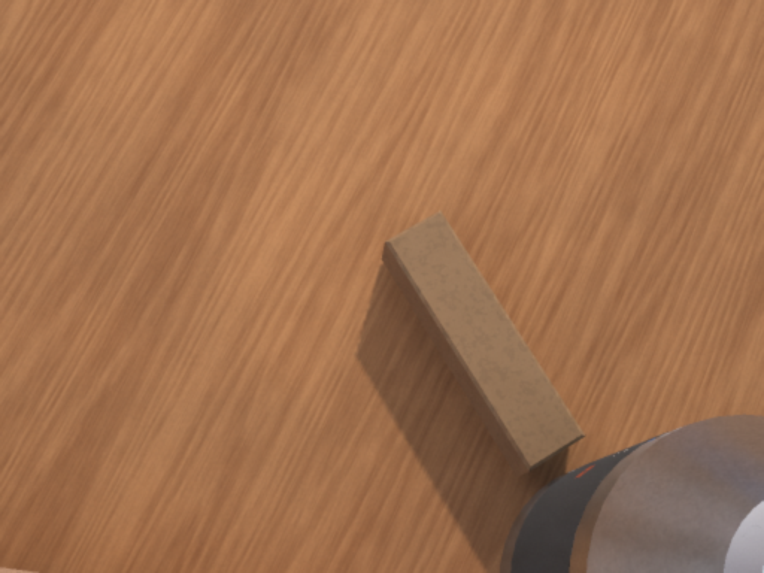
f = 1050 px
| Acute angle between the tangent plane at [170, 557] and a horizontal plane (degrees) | 0 |
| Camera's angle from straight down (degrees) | 15 |
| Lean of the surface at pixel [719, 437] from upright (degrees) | 32 |
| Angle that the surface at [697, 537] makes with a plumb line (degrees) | 32 |
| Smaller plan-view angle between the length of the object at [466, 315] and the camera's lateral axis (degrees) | 59 |
